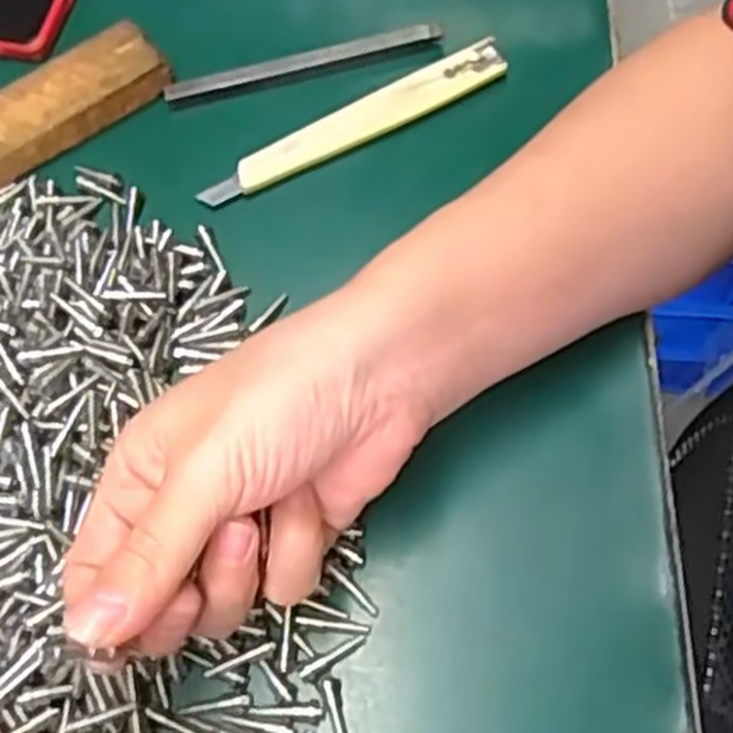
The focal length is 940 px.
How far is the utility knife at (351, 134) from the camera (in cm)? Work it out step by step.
Edges: (200, 203), (501, 53)
Physical size parallel to the image plane ≈ 14.4 cm
Apparent size = √((501 − 200)² + (203 − 53)²) = 336 px
Depth = focal length × physical size ÷ apparent size = 940 × 14.4 ÷ 336 = 40.3 cm
